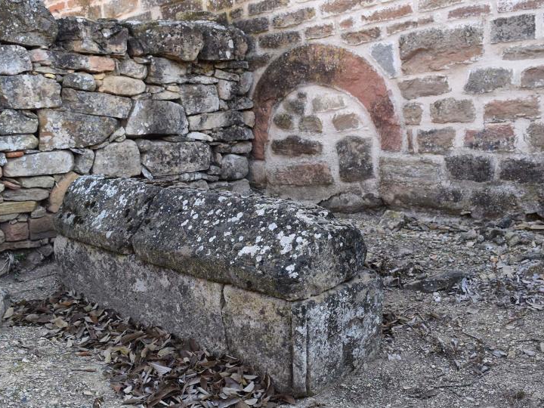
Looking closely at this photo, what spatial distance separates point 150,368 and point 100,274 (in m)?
0.77

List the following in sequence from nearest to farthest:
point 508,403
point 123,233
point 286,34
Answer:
point 508,403
point 123,233
point 286,34

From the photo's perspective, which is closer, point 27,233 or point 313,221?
point 313,221

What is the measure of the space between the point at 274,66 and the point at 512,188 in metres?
2.01

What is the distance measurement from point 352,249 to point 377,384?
53cm

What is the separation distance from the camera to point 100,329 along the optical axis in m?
2.80

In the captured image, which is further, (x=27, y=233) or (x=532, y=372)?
(x=27, y=233)

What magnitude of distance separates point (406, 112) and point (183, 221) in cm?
214

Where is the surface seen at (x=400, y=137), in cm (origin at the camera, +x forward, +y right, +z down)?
(415, 90, -46)

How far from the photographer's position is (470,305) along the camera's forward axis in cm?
287

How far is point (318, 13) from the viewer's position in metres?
4.37

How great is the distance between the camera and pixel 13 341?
2.72 meters

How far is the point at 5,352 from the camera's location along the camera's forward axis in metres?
2.61

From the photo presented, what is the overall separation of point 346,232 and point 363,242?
0.44 feet

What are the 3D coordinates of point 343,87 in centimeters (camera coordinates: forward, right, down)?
(432, 52, -85)

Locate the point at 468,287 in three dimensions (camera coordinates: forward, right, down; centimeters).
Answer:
(304, 101, 43)

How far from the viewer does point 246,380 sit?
7.34 ft

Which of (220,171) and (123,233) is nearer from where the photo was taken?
(123,233)

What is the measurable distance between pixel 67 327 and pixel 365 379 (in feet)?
4.78

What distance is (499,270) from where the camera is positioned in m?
3.18

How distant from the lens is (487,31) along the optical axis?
12.0 ft

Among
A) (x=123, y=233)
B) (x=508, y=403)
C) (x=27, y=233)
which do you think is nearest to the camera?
(x=508, y=403)

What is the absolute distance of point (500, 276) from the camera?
311 centimetres
